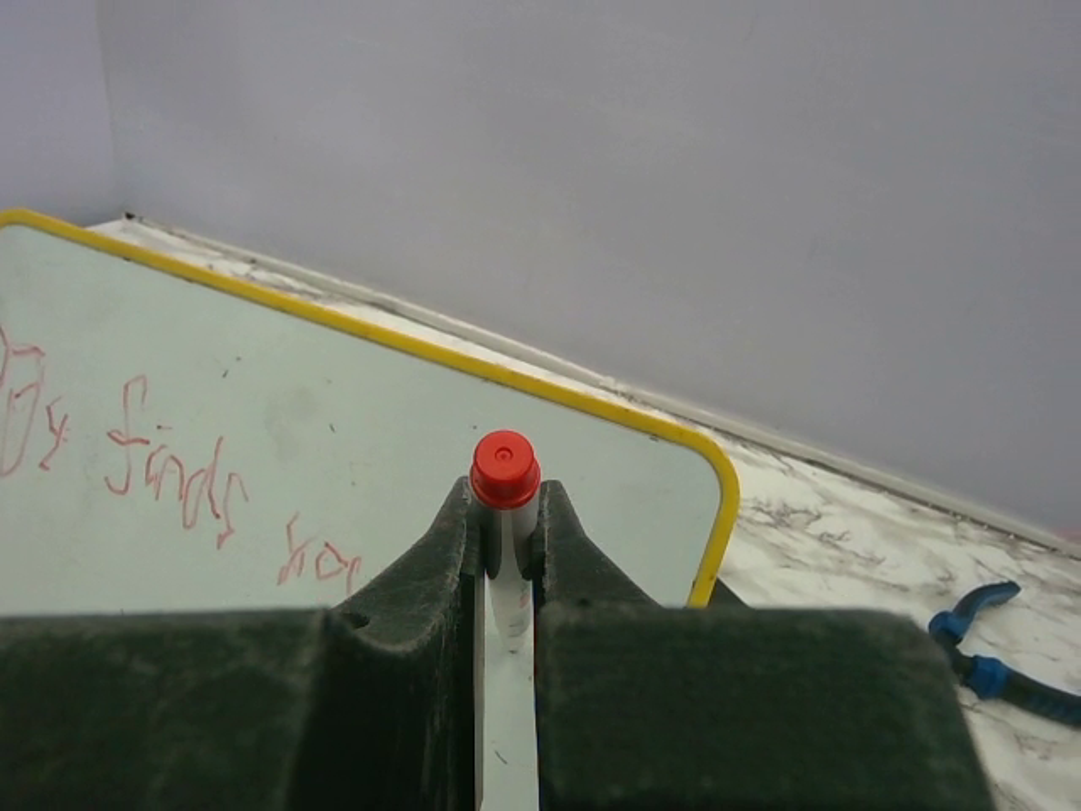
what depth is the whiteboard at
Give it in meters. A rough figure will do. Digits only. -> 0.23
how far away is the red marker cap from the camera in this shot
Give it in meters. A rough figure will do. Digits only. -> 0.10
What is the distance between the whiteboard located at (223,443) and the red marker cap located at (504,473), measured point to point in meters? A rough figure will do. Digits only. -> 0.17
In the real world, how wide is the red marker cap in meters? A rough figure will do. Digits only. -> 0.01
